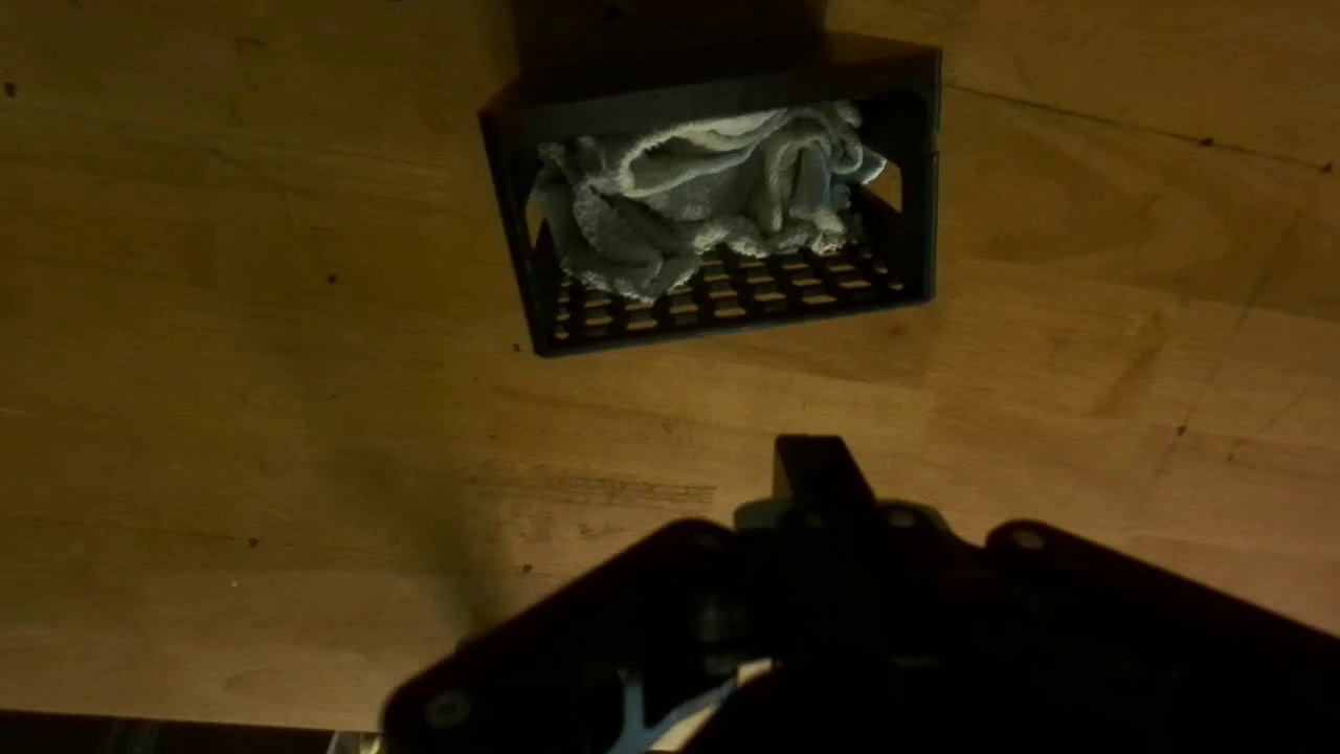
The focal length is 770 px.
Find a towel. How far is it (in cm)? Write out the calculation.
Location: (737, 181)
Edges: (550, 227), (851, 185)
Size in the image = sqrt((851 - 550)**2 + (227 - 185)**2) = 304 px
Physical size ~ 12.1 cm
Depth = focal length * physical size / size in the image = 770 * 12.1 / 304 = 30.6 cm
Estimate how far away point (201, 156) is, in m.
0.34
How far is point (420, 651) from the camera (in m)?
0.48
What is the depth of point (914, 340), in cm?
41.2
